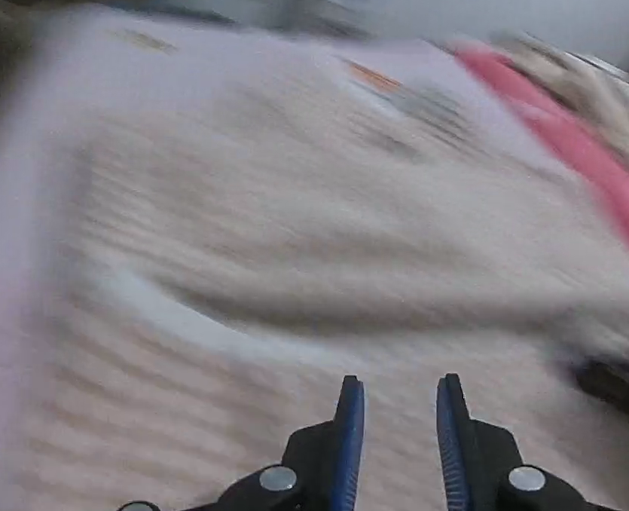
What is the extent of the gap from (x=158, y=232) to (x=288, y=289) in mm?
70

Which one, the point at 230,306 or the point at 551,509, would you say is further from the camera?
the point at 230,306

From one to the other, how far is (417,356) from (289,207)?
0.104m

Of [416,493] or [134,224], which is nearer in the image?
[416,493]

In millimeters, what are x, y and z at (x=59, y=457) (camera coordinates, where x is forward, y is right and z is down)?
(139, -96, 70)

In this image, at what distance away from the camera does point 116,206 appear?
0.744ft

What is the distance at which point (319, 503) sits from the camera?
2.69 inches

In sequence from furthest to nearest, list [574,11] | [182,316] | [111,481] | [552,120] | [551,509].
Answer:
1. [574,11]
2. [552,120]
3. [182,316]
4. [111,481]
5. [551,509]

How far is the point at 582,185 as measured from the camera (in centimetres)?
37.6

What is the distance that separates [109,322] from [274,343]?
73 millimetres

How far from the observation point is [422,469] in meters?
0.165

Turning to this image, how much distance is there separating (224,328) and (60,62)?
346mm

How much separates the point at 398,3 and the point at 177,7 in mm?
856

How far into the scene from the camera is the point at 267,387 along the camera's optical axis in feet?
0.584

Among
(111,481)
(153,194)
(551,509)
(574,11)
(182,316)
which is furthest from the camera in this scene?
(574,11)

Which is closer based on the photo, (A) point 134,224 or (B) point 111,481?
(B) point 111,481

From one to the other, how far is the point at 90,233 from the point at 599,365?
270 mm

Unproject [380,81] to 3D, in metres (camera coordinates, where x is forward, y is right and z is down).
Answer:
(0.533, 0.075, -0.212)

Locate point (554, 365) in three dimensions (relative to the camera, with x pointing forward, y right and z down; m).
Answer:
(0.216, 0.125, 0.058)

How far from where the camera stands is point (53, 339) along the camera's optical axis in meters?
0.185

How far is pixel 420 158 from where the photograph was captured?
1.078 ft

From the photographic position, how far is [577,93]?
0.595 metres

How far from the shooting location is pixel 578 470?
17.2 centimetres
